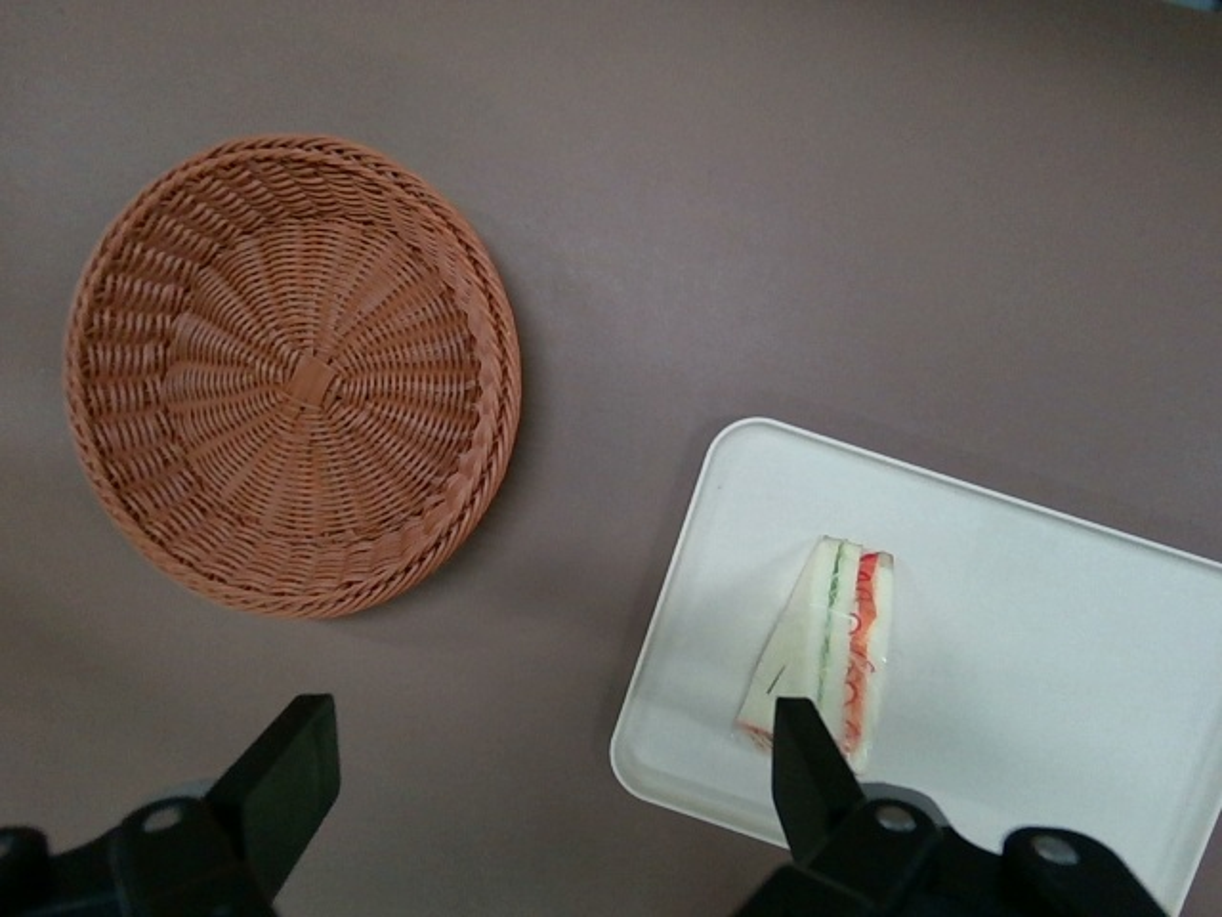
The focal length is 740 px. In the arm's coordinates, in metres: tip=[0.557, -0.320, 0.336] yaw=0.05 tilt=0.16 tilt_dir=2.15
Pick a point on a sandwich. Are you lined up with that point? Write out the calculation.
Sandwich: pixel (831, 640)
Going straight down, the gripper lands at: (636, 533)
Offset right in the picture ≈ 0.118 m
Offset up in the picture ≈ -0.061 m
Picture right, in the arm's axes = (cos(yaw), sin(yaw)) = (cos(0.05), sin(0.05)) = (0.999, 0.050)
Picture up, in the arm's axes = (-sin(yaw), cos(yaw)) = (-0.050, 0.999)
Move = offset right · picture right + offset up · picture up = 0.118 · (0.999, 0.050) + (-0.061) · (-0.050, 0.999) = (0.121, -0.055) m
Target = tip + move = (0.557, -0.320) + (0.121, -0.055) = (0.678, -0.375) m
Distance to move = √(0.121² + (-0.055)²) = 0.133 m
Lined up (within 0.02 m)? 0.133 ≥ 0.02, so no
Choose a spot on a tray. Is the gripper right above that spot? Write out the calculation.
Tray: pixel (1032, 575)
Going straight down, the gripper lands at: (636, 533)
Offset right in the picture ≈ 0.254 m
Offset up in the picture ≈ -0.029 m
Picture right, in the arm's axes = (cos(yaw), sin(yaw)) = (cos(0.05), sin(0.05)) = (0.999, 0.050)
Picture up, in the arm's axes = (-sin(yaw), cos(yaw)) = (-0.050, 0.999)
Move = offset right · picture right + offset up · picture up = 0.254 · (0.999, 0.050) + (-0.029) · (-0.050, 0.999) = (0.255, -0.016) m
Target = tip + move = (0.557, -0.320) + (0.255, -0.016) = (0.812, -0.336) m
Distance to move = √(0.255² + (-0.016)²) = 0.256 m
Lined up (within 0.02 m)? 0.256 ≥ 0.02, so no
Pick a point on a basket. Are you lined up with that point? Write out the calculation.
Basket: pixel (296, 373)
Going straight down, the gripper lands at: (636, 533)
Offset right in the picture ≈ -0.223 m
Offset up in the picture ≈ 0.108 m
Picture right, in the arm's axes = (cos(yaw), sin(yaw)) = (cos(0.05), sin(0.05)) = (0.999, 0.050)
Picture up, in the arm's axes = (-sin(yaw), cos(yaw)) = (-0.050, 0.999)
Move = offset right · picture right + offset up · picture up = -0.223 · (0.999, 0.050) + 0.108 · (-0.050, 0.999) = (-0.228, 0.097) m
Target = tip + move = (0.557, -0.320) + (-0.228, 0.097) = (0.329, -0.223) m
Distance to move = √((-0.228)² + 0.097²) = 0.248 m
Lined up (within 0.02 m)? 0.248 ≥ 0.02, so no
